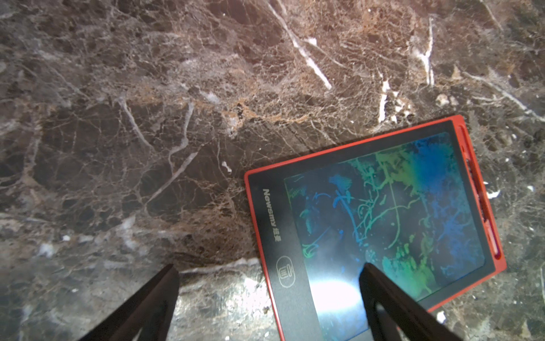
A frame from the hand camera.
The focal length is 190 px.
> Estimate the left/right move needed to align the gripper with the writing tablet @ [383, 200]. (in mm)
95 millimeters to the right
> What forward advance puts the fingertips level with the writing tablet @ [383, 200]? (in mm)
roughly 66 millimeters
